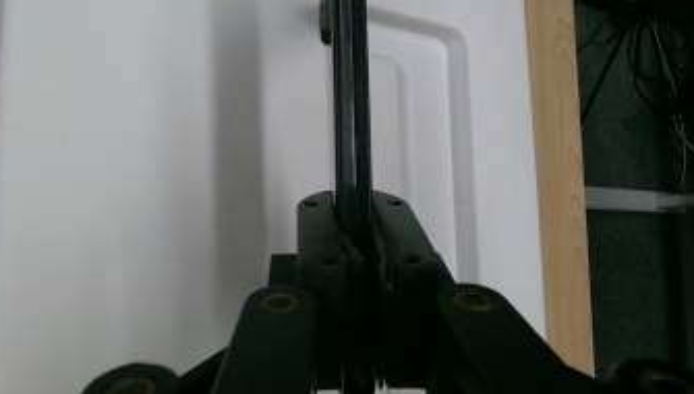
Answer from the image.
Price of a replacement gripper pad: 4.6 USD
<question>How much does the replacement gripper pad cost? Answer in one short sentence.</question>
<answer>The replacement gripper pad costs 4.6 USD.</answer>
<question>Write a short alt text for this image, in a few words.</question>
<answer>Black gripper over a white surface</answer>
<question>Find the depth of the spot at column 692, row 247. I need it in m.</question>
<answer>1.564 m</answer>
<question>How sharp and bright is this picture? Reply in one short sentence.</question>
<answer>The picture is a bit soft and grainy, with dim, muted lighting.</answer>
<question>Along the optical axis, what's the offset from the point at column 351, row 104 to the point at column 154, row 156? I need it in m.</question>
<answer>0.156 m</answer>
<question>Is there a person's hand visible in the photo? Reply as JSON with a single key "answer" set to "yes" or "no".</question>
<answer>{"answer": "no"}</answer>
